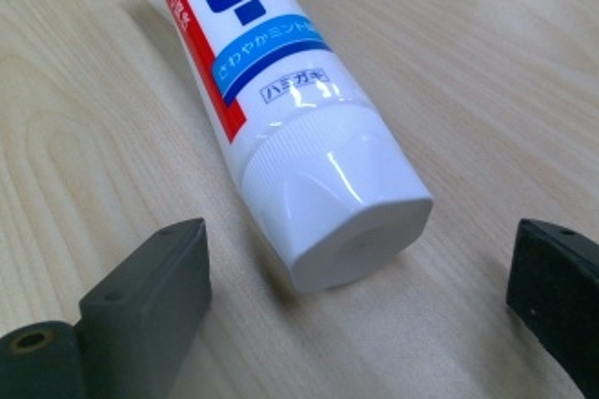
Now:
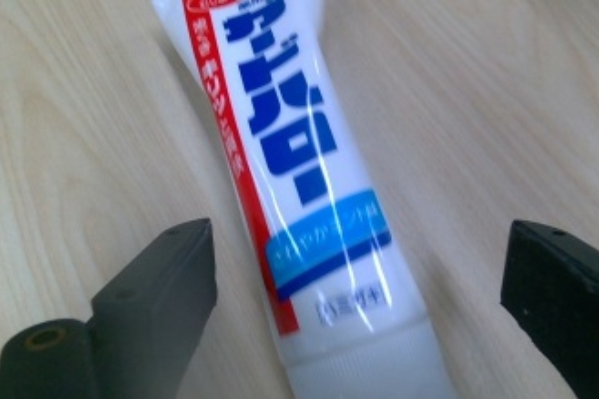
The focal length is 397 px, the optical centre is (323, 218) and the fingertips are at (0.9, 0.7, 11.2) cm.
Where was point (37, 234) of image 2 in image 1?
[0, 156]
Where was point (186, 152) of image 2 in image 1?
[151, 81]
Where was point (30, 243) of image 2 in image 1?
out of view
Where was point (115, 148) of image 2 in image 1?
[82, 84]
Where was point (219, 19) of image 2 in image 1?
out of view
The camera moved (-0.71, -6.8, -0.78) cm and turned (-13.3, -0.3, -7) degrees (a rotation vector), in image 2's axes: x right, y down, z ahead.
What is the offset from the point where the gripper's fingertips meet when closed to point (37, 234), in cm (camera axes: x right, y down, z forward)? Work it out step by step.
Match in image 1: (0, 156)
Lens distortion: small
Corrected for the turn = (0, 156) rotated by (13.3, 0.3, 7) degrees = (-5, 14)
Shift in y = 14 − 234 = -220 px
Pixels from centre = 14 − 218 = -204 px
Depth = (focal length × move down − pixels from centre × move ahead) ÷ shift = (397 × (-6.8) − (-204) × (-0.78)) ÷ (-220) = (-2699.6 − 159.12) ÷ (-220) = -2858.72 ÷ (-220) = 13.0 cm
Right of the camera = (x − centre x) × depth ÷ focal length = (37 − 323) × 13.0 ÷ 397 = -9.4 cm
Down from the camera = (y − centre y) × depth ÷ focal length = (234 − 218) × 13.0 ÷ 397 = 0.5 cm
Offset = (right, down, depth) − fingertips = (-9.4, 0.5, 13.0) − (0.9, 0.7, 11.2) = (-10.3, -0.2, 1.8) cm
Is that point where the fingertips would close? no
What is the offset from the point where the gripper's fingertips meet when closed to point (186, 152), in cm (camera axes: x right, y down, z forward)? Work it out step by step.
Match in image 1: (151, 81)
Lens distortion: small
Corrected for the turn = (151, 81) rotated by (13.3, 0.3, 7) degrees = (158, -56)
Shift in y = -56 − 152 = -208 px
Pixels from centre = -56 − 218 = -274 px
Depth = (focal length × move down − pixels from centre × move ahead) ÷ shift = (397 × (-6.8) − (-274) × (-0.78)) ÷ (-208) = (-2699.6 − 213.72) ÷ (-208) = -2913.32 ÷ (-208) = 14.0 cm
Right of the camera = (x − centre x) × depth ÷ focal length = (186 − 323) × 14.0 ÷ 397 = -4.8 cm
Down from the camera = (y − centre y) × depth ÷ focal length = (152 − 218) × 14.0 ÷ 397 = -2.3 cm
Offset = (right, down, depth) − fingertips = (-4.8, -2.3, 14.0) − (0.9, 0.7, 11.2) = (-5.7, -3.0, 2.8) cm
Is that point where the fingertips would close? no
